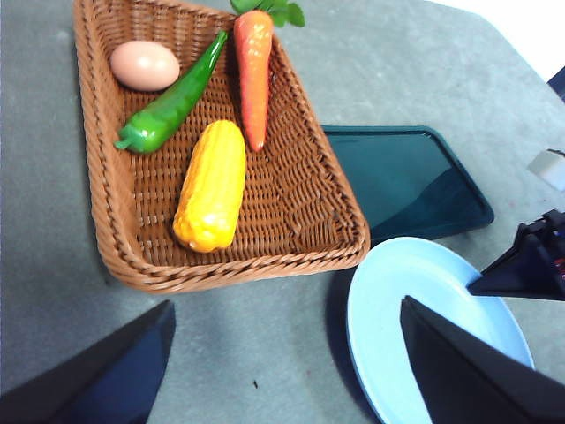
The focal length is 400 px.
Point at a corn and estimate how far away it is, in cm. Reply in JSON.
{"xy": [213, 185], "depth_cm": 29.6}
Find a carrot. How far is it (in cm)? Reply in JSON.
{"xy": [253, 74], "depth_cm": 40.0}
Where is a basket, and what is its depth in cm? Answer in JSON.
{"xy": [115, 212], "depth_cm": 24.6}
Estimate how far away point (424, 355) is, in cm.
10.3
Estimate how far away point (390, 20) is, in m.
0.777
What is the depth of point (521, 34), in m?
1.093
